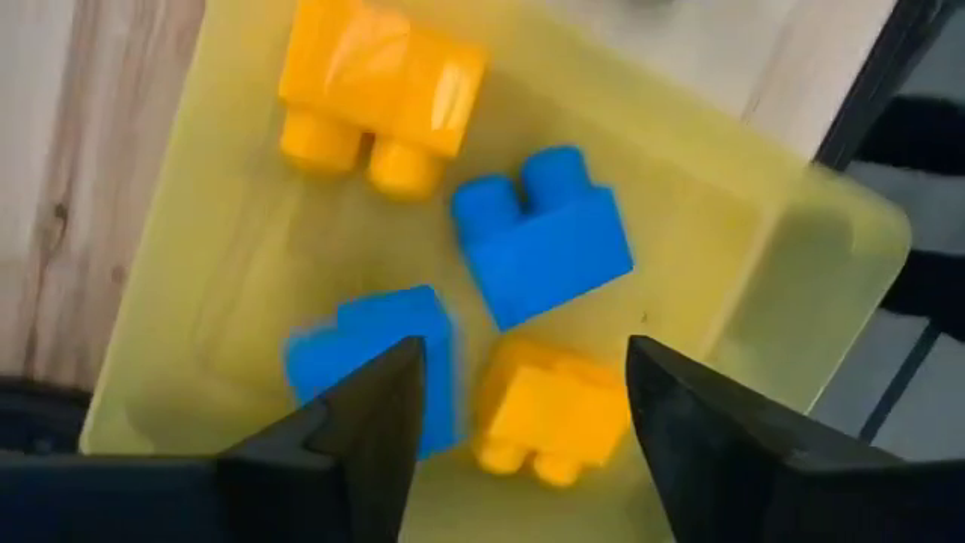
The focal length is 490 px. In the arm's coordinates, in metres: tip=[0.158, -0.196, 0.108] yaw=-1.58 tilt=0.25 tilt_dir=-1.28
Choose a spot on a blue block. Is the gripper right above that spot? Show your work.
Blue block: pixel (548, 249)
Where the gripper would land: (445, 247)
Offset right in the image ≈ 0.033 m
Offset up in the image ≈ 0.006 m
Image right, in the arm's axes = (cos(yaw), sin(yaw)) = (cos(-1.58), sin(-1.58)) = (-0.009, -1.000)
Image up, in the arm's axes = (-sin(yaw), cos(yaw)) = (1.000, -0.009)
Move = offset right × image right + offset up × image up = 0.033 × (-0.009, -1.000) + 0.006 × (1.000, -0.009) = (0.006, -0.033) m
New position = tip + move = (0.158, -0.196) + (0.006, -0.033) = (0.164, -0.229) m
Length of the move = √(0.006² + (-0.033)²) = 0.034 m
Lined up (within 0.02 m)? 0.034 ≥ 0.02, so no
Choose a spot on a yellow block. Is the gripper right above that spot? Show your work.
Yellow block: pixel (554, 409)
Where the gripper would land: (445, 247)
Offset right in the image ≈ 0.044 m
Offset up in the image ≈ -0.074 m
Image right, in the arm's axes = (cos(yaw), sin(yaw)) = (cos(-1.58), sin(-1.58)) = (-0.009, -1.000)
Image up, in the arm's axes = (-sin(yaw), cos(yaw)) = (1.000, -0.009)
Move = offset right × image right + offset up × image up = 0.044 × (-0.009, -1.000) + (-0.074) × (1.000, -0.009) = (-0.074, -0.043) m
New position = tip + move = (0.158, -0.196) + (-0.074, -0.043) = (0.084, -0.239) m
Length of the move = √((-0.074)² + (-0.043)²) = 0.086 m
Lined up (within 0.02 m)? 0.086 ≥ 0.02, so no
